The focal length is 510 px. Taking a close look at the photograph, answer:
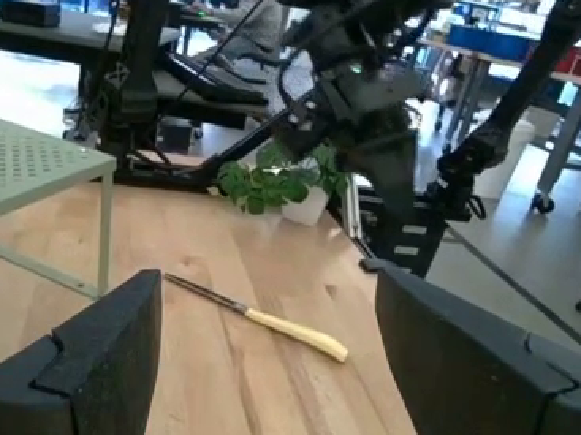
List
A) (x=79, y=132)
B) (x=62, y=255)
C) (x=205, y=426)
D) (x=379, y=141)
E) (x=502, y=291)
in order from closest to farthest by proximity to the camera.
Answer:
(x=205, y=426), (x=379, y=141), (x=62, y=255), (x=79, y=132), (x=502, y=291)

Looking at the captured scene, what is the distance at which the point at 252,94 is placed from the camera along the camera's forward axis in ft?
3.848

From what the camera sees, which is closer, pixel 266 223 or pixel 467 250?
pixel 266 223

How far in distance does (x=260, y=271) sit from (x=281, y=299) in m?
0.061

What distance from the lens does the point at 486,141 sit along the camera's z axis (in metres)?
0.912

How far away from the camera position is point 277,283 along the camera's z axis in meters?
0.618

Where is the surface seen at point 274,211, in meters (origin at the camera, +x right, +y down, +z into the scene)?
(-0.028, -0.010, 0.804)

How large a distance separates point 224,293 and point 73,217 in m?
0.234

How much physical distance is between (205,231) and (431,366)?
62.2cm

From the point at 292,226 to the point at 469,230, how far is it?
2.820 metres

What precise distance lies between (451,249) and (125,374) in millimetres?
3113

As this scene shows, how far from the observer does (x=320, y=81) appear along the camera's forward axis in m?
0.456

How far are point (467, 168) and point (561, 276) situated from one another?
8.003 ft

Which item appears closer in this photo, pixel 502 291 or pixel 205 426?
pixel 205 426

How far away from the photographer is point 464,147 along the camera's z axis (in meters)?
0.931

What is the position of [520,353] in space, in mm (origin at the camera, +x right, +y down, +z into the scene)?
(30, 18, 74)

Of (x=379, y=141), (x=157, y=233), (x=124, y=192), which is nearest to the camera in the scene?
(x=379, y=141)

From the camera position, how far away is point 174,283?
56.2cm

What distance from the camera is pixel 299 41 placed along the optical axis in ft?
1.588

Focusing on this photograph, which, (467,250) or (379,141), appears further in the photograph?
(467,250)

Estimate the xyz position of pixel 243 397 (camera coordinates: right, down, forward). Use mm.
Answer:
(-41, 152, 436)

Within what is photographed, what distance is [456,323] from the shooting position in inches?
3.26

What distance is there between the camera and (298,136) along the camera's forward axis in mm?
452
